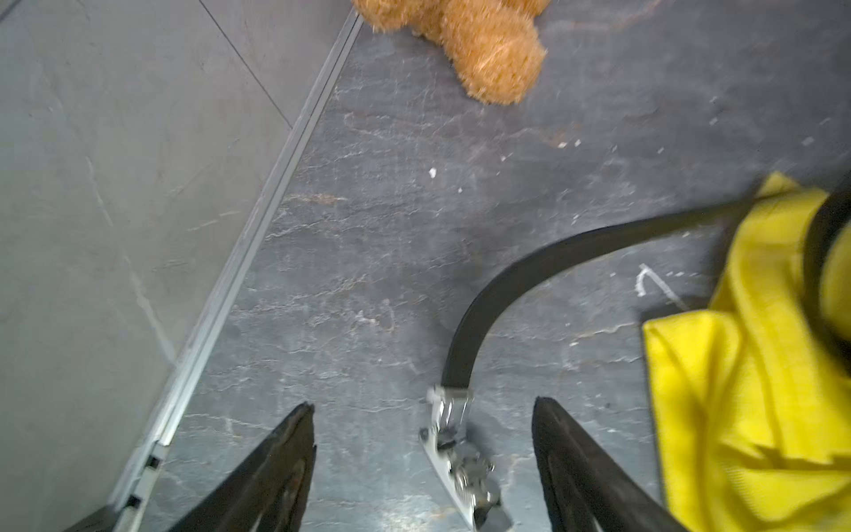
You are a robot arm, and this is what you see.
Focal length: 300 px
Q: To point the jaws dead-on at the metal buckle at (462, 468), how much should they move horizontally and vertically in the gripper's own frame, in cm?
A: right 2.6 cm / down 12.7 cm
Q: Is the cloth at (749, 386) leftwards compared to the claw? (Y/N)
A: N
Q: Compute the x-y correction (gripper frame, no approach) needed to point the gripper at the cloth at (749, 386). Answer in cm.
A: right 20.4 cm / down 6.7 cm
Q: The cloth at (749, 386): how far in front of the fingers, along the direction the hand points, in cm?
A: about 6.9 cm
